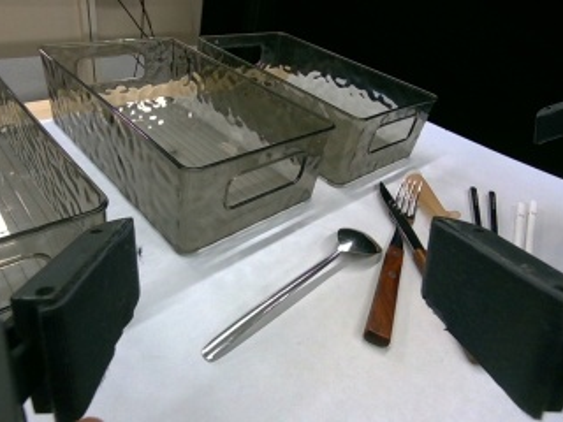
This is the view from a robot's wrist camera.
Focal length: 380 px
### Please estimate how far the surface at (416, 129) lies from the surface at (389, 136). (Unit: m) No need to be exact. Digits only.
0.06

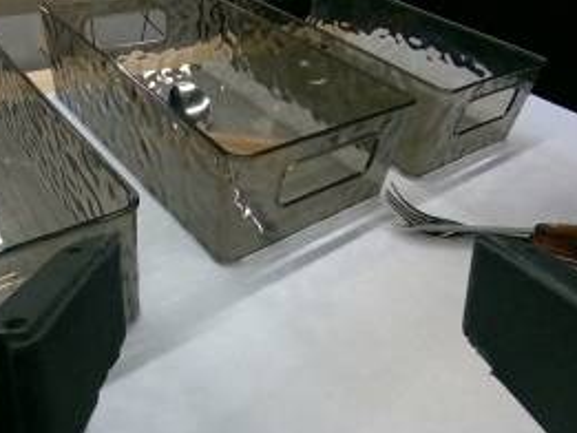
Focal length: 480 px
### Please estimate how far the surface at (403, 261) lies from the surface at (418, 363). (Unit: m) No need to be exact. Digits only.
0.08

